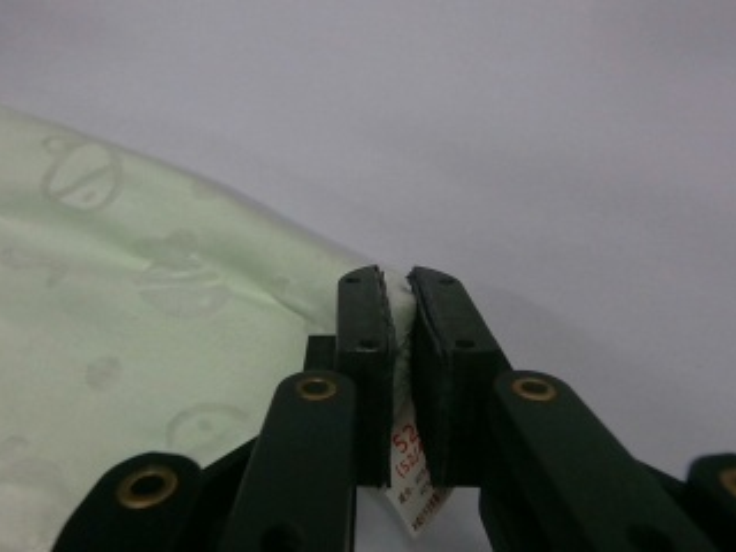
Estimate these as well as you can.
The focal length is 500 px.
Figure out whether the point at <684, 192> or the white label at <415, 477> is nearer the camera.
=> the white label at <415, 477>
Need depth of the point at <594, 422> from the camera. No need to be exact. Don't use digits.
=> six centimetres
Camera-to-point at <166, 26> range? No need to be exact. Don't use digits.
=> nineteen centimetres
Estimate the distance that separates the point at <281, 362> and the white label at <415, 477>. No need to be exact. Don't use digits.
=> three centimetres
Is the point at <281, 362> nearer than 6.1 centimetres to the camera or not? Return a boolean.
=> false
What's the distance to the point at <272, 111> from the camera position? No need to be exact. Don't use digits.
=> sixteen centimetres
